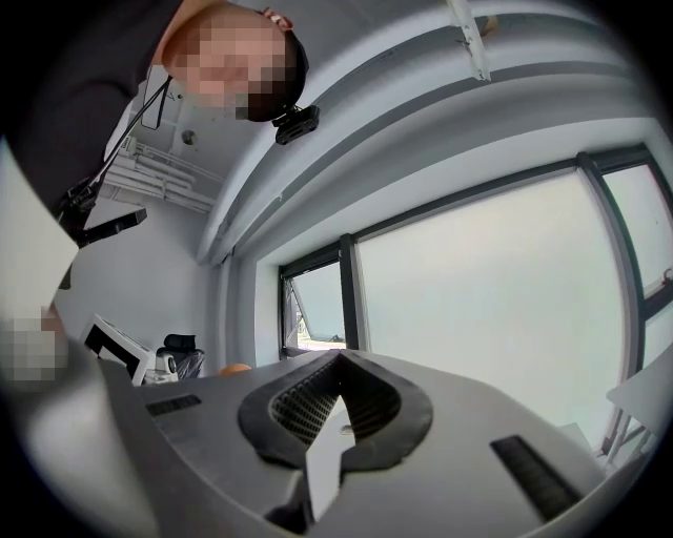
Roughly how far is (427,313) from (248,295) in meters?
1.558

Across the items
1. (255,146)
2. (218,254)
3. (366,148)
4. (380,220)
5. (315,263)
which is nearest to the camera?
(255,146)

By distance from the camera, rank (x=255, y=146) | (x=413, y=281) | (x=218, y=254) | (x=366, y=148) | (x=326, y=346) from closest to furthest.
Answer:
(x=255, y=146) → (x=366, y=148) → (x=413, y=281) → (x=326, y=346) → (x=218, y=254)

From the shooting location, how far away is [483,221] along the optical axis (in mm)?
642

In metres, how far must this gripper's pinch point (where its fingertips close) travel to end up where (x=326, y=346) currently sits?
1.510

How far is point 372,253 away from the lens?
1046 millimetres

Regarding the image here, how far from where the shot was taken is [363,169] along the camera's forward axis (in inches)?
29.83

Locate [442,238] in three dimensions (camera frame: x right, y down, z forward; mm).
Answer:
(565, -178, 778)

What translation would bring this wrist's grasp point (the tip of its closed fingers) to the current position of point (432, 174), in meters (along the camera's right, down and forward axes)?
(0.418, -0.474, 0.474)

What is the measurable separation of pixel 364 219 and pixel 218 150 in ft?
7.042

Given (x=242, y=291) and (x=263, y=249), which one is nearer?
(x=263, y=249)

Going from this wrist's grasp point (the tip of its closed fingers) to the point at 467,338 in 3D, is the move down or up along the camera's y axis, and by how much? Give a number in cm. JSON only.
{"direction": "down", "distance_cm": 28.5}

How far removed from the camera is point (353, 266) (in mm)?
1045

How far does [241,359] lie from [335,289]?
1368mm

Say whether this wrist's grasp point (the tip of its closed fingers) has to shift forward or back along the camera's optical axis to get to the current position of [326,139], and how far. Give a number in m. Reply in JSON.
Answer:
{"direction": "forward", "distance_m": 0.487}

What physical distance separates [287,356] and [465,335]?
1421 mm

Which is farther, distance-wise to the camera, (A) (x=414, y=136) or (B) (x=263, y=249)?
(B) (x=263, y=249)

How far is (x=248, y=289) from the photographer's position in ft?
4.940

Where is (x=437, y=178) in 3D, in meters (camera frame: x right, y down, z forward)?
(0.448, -0.420, 0.597)

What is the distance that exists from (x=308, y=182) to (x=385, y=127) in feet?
1.720

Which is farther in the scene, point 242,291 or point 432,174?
point 242,291

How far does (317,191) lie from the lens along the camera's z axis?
97.4 cm

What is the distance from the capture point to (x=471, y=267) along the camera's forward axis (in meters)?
0.664

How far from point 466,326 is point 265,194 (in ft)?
4.375

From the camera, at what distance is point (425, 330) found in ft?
2.515

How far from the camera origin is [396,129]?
1.911 ft

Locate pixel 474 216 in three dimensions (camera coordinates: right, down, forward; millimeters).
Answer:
(719, -284, 671)
